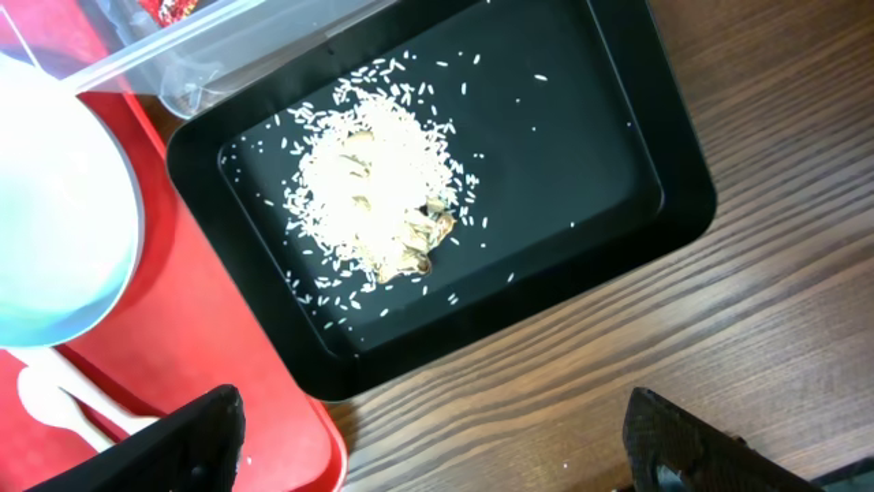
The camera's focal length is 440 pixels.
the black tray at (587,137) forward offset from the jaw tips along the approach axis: 8 inches
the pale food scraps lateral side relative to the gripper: left
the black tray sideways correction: right by 4 inches
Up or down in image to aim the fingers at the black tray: up
